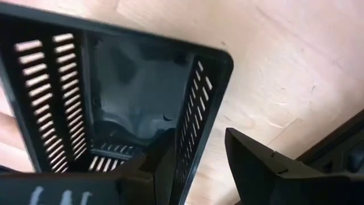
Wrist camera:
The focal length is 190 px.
Align with the black basket at [131, 97]: left or right?
1. left
2. right
1. left
How far forward until the jaws are level with the black basket at [131, 97]?
1. 18.2 cm
2. 5.4 cm
3. 12.2 cm
4. 8.1 cm
2. 5.4 cm
wrist camera vertical offset from the gripper's centerline to the black basket at [131, 97]
0.5 cm up
